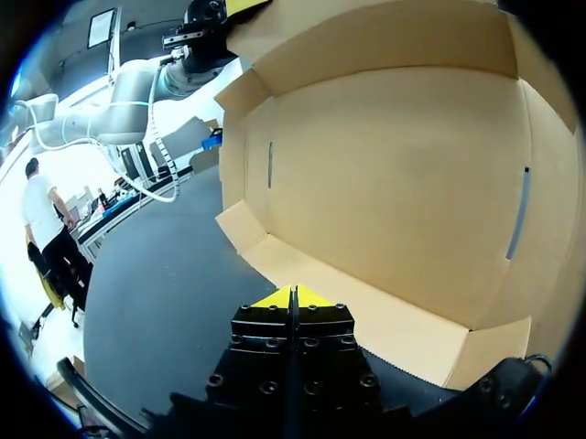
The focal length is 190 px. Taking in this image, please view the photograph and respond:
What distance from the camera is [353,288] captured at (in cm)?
11.8

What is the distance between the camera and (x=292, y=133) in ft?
0.480

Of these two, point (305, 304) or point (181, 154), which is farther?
point (181, 154)

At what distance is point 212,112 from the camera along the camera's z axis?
2.782 metres

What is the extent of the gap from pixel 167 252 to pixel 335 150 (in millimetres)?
225

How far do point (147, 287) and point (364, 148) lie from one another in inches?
9.14

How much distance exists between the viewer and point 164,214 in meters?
0.333

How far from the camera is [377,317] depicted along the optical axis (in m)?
0.095

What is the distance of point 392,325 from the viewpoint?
0.287 feet

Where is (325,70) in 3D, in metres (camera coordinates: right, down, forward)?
(0.021, -0.102, 0.102)

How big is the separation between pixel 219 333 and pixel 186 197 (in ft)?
1.241

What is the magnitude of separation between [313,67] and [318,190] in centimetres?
9.3

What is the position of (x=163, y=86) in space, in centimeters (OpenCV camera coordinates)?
(-24.7, -25.0, 23.1)

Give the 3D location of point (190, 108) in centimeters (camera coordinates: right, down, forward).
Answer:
(-174.1, -186.2, 248.4)

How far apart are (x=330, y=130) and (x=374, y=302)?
0.115 m

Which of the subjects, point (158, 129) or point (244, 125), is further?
point (158, 129)

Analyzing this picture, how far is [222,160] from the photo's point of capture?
199 mm

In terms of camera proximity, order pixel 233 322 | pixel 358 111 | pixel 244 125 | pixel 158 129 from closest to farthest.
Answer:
pixel 233 322
pixel 358 111
pixel 244 125
pixel 158 129

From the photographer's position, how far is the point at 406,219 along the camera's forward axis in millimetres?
90

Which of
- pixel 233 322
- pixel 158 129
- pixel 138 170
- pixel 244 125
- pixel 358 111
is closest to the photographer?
pixel 233 322

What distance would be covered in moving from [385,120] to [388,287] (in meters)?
0.099

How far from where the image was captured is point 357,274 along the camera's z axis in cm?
12.2

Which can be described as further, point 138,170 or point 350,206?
point 138,170
